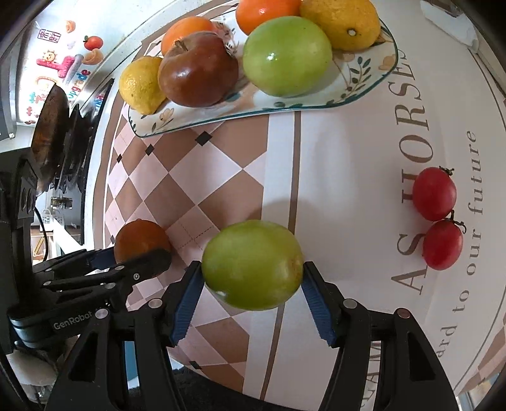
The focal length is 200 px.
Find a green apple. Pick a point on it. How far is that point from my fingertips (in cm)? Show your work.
Where the fingertips would meet: pixel (253, 268), depth: about 12.9 cm
Green apple: pixel (252, 264), depth: about 8.8 cm
Ahead = object depth - fingertip depth = 8.8 - 12.9 = -4.1 cm
Right of the fingertips: about -0.1 cm
Down from the fingertips: about -1.3 cm
Total distance = sqrt(ahead^2 + right^2 + down^2) = sqrt((-4.1)^2 + (-0.1)^2 + (-1.3)^2) = 4.3 cm
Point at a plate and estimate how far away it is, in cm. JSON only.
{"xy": [352, 74], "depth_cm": 9.7}
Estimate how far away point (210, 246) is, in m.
0.10
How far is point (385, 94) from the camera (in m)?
0.10
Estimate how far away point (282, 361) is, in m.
0.13
